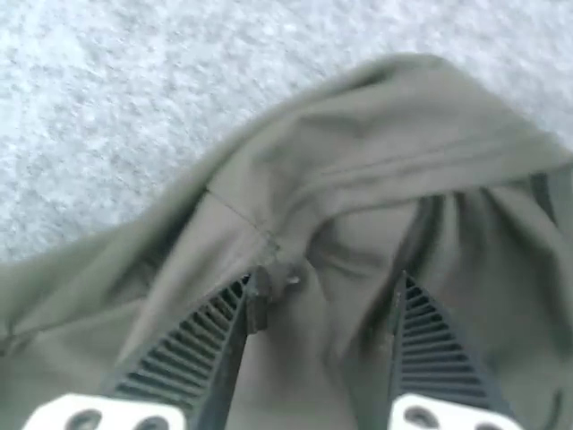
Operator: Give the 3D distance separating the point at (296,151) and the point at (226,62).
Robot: 2.2 inches
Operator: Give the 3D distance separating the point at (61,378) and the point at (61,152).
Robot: 3.6 inches
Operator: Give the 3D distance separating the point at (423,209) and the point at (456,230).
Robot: 0.6 inches
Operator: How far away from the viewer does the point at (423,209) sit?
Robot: 6.0 inches
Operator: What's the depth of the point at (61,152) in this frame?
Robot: 6.9 inches
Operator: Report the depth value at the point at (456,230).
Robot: 6.0 inches
